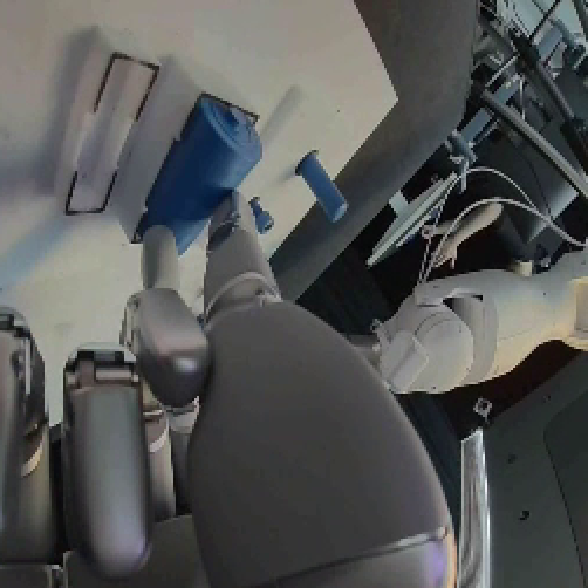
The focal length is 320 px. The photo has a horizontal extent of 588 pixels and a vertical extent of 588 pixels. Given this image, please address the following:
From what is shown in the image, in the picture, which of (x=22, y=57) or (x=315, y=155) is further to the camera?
(x=315, y=155)

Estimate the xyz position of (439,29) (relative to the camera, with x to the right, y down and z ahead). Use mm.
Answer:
(139, -189, 241)

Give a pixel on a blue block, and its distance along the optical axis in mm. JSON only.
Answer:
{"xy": [202, 165], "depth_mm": 112}

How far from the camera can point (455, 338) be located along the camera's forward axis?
338 mm

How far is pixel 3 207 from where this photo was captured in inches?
3.17

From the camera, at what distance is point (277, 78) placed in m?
0.15

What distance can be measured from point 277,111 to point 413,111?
25.8 centimetres

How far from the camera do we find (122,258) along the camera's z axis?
0.17 metres

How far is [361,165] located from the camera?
14.62 inches

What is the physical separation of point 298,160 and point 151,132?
143 millimetres

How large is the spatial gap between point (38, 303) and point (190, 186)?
0.10 meters

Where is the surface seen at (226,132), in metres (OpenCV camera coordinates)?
(-0.023, -0.048, 0.110)

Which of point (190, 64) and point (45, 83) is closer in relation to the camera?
point (45, 83)

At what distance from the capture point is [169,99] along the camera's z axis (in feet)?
0.32

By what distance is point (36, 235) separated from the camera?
0.335 feet

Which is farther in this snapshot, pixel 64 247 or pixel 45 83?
pixel 64 247

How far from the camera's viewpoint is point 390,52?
217 mm

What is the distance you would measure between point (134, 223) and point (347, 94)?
170 mm
